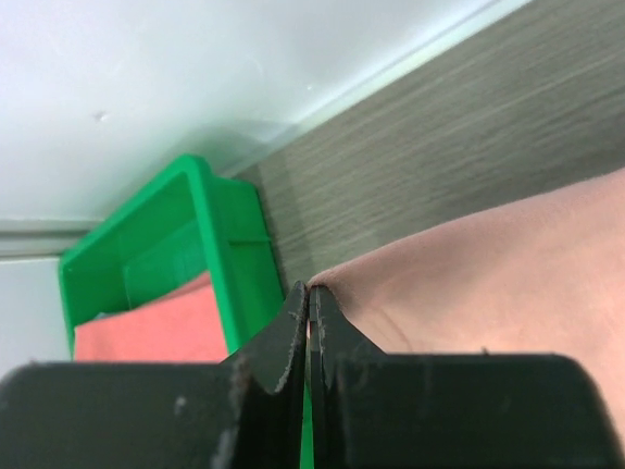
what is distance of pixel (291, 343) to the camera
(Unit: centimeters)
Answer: Around 9 cm
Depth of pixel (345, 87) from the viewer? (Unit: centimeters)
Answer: Around 26 cm
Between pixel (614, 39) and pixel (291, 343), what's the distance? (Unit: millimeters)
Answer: Around 188 mm
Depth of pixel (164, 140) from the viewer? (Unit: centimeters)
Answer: Around 29 cm
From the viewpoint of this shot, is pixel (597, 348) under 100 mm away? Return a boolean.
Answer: False
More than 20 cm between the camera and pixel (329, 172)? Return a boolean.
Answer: True
